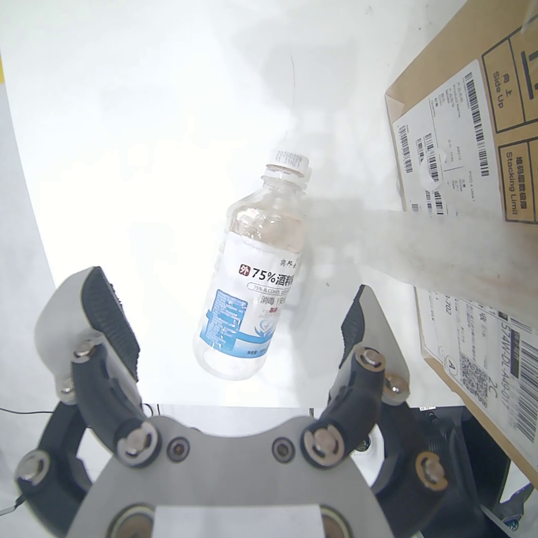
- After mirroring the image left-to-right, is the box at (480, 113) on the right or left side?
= left
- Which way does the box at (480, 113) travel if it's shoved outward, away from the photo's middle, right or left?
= right
